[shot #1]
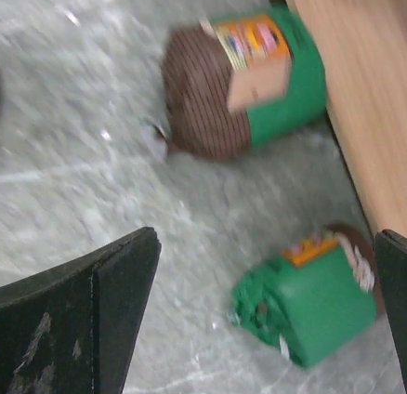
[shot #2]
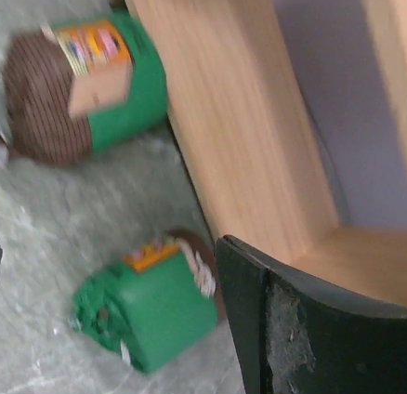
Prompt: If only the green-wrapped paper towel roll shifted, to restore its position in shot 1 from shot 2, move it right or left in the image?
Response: right

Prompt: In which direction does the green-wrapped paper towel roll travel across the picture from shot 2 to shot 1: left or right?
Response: right

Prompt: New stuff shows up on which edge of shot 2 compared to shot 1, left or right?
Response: right

